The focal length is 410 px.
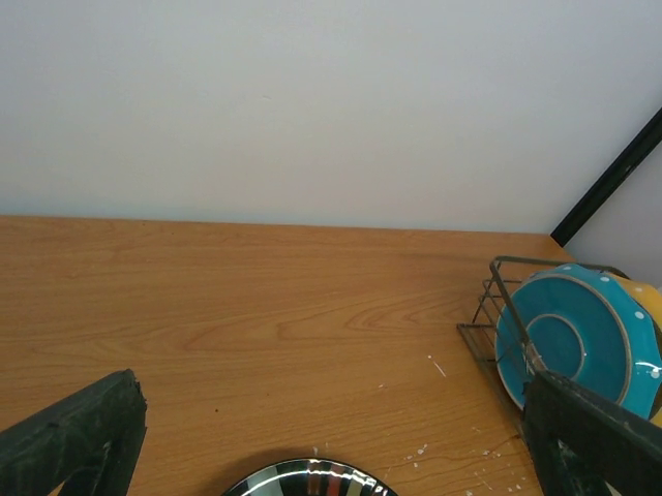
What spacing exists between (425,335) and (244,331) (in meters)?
0.245

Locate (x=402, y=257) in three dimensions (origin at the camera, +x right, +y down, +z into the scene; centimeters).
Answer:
(12.4, 1.4, 66.7)

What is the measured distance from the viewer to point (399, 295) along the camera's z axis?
595 millimetres

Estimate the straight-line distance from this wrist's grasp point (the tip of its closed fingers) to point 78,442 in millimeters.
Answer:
52

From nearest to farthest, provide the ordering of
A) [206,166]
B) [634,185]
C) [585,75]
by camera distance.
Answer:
1. [206,166]
2. [585,75]
3. [634,185]

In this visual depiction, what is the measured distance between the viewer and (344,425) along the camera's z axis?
419 millimetres

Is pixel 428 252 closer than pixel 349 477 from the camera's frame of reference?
No

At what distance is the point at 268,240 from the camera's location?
59.5cm

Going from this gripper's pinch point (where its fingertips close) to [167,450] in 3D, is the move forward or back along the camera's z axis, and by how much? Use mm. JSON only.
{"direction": "forward", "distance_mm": 256}

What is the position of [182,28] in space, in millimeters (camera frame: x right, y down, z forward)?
(-150, -229, 415)

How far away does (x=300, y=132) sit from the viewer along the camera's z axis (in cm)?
54.3

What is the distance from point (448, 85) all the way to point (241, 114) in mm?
289

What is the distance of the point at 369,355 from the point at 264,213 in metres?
0.268

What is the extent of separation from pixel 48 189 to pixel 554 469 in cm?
57.5

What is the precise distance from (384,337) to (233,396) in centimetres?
20.9

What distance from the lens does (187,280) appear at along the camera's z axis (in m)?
0.495

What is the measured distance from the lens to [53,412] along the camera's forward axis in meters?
0.070

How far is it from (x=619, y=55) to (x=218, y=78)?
0.607 meters

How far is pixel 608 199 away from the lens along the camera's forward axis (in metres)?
0.841

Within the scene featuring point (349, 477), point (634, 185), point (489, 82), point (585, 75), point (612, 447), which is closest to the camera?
point (612, 447)

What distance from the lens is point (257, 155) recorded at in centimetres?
54.7

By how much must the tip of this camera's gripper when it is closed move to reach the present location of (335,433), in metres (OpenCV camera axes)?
(0.007, 0.152, 0.314)

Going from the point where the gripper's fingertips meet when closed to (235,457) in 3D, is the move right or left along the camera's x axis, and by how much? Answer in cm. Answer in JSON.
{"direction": "left", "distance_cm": 8.5}

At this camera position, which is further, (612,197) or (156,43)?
(612,197)

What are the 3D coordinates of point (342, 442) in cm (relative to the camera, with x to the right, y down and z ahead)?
(1.5, 19.4, 40.4)

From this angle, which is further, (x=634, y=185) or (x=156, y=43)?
(x=634, y=185)

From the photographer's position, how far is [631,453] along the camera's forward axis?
6.1cm
